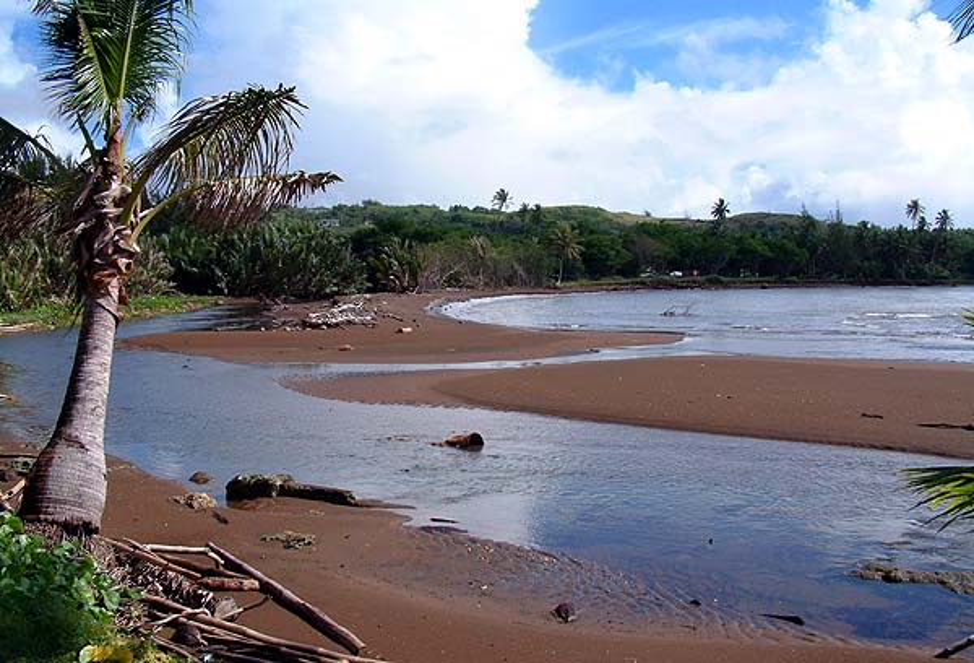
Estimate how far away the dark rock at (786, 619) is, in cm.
709.4
